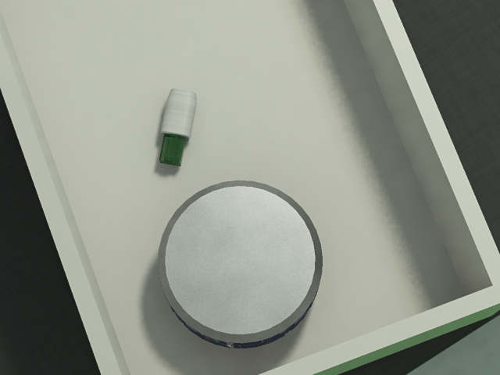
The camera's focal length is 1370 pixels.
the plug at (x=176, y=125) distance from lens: 74.0 centimetres
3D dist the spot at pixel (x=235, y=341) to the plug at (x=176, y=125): 12.4 centimetres
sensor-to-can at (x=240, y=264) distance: 70.1 centimetres
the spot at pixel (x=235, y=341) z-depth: 69.6 centimetres
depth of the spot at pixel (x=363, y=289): 73.4 centimetres
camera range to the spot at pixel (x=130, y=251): 73.9 centimetres
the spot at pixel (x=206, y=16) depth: 76.7 centimetres
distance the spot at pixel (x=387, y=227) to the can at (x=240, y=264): 9.0 centimetres
